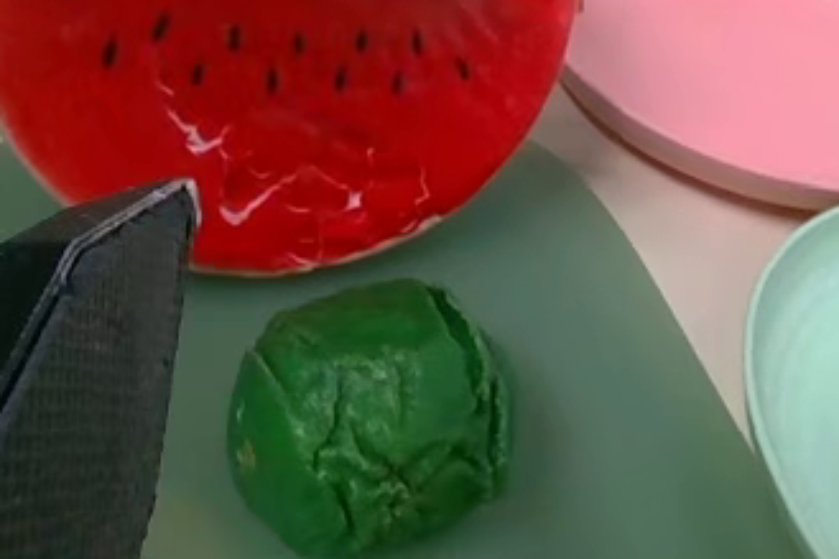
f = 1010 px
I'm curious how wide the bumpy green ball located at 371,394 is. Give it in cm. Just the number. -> 5.6
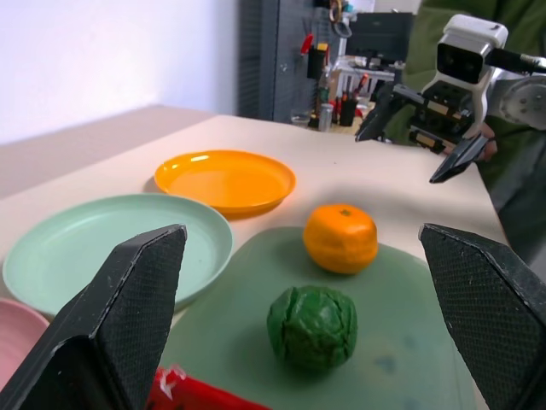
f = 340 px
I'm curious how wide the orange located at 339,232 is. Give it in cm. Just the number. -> 6.7
